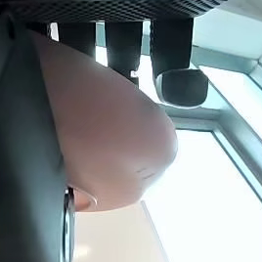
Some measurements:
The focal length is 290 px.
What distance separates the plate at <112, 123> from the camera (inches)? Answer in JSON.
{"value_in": 3.7}
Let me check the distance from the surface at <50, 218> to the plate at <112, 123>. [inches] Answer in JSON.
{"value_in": 1.4}
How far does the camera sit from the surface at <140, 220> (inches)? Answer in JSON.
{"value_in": 39.5}
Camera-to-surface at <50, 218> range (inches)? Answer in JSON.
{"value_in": 2.9}
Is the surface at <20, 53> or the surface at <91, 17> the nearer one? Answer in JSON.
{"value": "surface at <20, 53>"}
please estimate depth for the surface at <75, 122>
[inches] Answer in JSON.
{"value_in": 3.5}
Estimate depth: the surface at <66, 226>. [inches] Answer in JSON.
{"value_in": 3.4}
